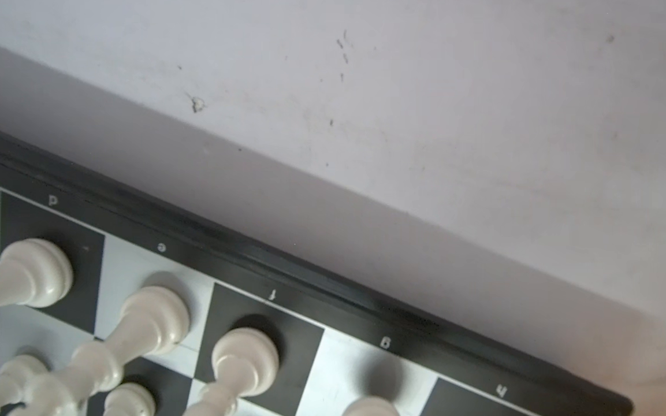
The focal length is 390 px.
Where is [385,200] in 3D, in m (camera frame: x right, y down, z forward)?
(0.017, -0.002, 0.121)

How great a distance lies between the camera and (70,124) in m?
0.140

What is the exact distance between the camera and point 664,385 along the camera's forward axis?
11.2cm

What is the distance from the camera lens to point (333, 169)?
122 millimetres

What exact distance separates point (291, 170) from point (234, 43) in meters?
0.038

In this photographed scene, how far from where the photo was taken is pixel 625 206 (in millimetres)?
104

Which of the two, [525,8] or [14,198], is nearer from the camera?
[525,8]

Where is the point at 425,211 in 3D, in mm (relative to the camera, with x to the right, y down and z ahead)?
(29, 1, 118)

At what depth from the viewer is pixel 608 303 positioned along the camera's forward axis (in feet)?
0.363

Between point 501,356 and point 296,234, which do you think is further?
point 296,234

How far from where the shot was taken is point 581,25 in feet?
0.322

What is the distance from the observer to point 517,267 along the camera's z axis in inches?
4.53

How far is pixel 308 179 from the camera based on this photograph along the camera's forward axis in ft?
0.410

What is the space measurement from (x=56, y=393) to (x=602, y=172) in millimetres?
145

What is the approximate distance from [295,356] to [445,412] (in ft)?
0.158

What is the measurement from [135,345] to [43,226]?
4.9cm

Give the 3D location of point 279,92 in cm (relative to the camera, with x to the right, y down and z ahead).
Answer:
(-1.5, -3.2, 12.1)

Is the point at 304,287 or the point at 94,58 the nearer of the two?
the point at 304,287

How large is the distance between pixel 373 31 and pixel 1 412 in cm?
18.6

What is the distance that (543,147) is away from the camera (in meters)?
0.106

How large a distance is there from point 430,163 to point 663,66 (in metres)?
0.063
